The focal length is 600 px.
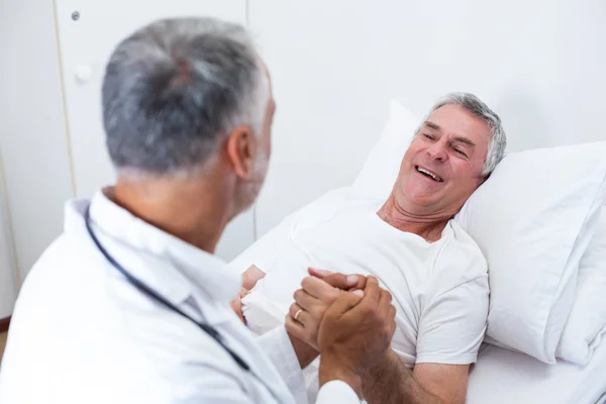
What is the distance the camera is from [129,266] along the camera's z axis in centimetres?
79

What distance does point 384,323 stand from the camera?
3.40 ft

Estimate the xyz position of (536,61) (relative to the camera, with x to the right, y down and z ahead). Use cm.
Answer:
(62, -37, 160)

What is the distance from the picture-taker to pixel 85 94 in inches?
86.7

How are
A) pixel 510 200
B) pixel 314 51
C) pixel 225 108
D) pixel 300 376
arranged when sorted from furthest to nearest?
pixel 314 51
pixel 510 200
pixel 300 376
pixel 225 108

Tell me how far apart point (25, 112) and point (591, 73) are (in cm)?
188

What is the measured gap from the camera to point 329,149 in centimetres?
223

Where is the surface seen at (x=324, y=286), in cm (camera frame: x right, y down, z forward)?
(4, 15, 108)

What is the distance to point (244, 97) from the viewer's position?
0.77m

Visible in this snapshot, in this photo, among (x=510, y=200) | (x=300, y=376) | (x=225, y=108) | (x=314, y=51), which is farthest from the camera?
(x=314, y=51)

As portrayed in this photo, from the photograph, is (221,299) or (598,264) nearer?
(221,299)

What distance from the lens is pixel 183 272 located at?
0.82m

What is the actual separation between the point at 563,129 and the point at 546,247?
0.43 metres

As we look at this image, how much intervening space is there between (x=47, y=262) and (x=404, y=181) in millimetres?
956

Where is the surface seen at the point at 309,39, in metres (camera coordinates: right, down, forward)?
(0.02, -0.59, 2.17)

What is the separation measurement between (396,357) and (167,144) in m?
0.66

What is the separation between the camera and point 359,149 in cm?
213

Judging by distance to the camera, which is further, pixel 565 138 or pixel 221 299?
pixel 565 138

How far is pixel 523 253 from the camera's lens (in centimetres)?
133

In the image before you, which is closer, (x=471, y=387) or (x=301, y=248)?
(x=471, y=387)

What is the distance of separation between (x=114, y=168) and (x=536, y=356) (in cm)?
94

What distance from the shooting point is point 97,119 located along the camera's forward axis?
2.25 metres

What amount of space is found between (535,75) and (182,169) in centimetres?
118
